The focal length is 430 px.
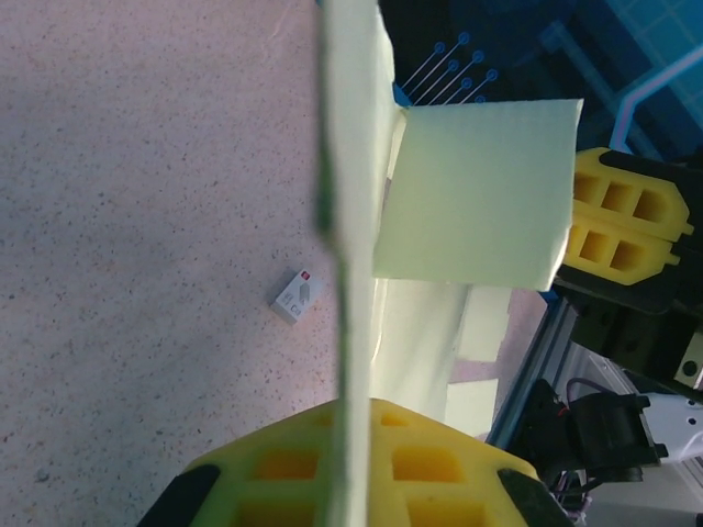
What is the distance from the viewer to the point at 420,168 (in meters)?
0.114

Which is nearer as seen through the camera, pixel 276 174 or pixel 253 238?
pixel 253 238

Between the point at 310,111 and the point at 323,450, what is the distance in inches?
22.40

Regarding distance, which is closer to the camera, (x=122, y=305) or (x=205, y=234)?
(x=122, y=305)

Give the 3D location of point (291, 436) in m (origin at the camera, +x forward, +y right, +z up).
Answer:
(0.072, -0.010, -0.029)

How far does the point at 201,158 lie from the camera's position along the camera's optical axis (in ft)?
1.468

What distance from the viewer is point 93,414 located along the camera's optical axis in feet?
0.987

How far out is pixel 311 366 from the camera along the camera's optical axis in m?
0.417

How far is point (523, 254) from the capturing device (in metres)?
0.103

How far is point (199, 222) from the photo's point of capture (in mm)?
414

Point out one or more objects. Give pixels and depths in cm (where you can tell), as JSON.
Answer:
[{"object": "tiny white tag", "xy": [298, 298], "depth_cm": 42.8}, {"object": "card", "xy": [354, 220]}]

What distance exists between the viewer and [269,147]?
510 millimetres

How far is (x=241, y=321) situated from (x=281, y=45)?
0.424 metres

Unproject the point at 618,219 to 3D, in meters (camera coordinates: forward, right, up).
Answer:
(0.153, 0.096, 0.016)

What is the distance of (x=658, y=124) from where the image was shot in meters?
0.579

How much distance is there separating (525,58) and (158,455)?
685 millimetres

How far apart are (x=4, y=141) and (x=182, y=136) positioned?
150mm

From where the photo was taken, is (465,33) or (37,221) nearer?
(37,221)
